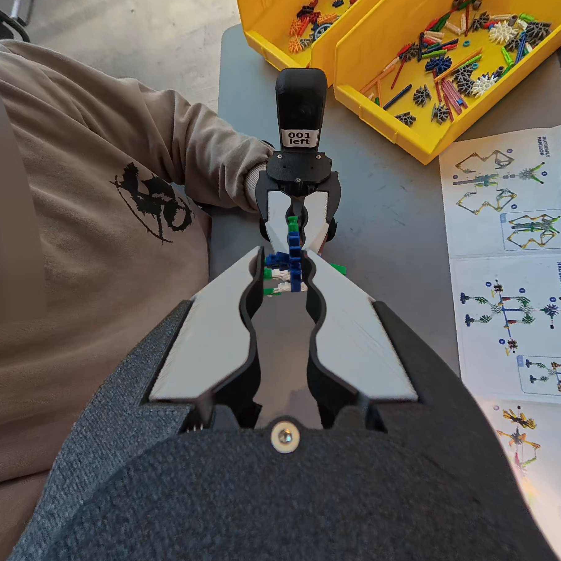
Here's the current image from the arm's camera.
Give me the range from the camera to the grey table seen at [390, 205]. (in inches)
15.6
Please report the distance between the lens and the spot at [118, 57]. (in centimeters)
177.9
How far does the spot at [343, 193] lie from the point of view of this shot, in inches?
16.7
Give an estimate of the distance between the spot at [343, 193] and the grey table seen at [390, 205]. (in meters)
0.079
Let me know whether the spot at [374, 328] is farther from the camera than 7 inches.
No
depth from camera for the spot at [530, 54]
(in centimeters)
28.1
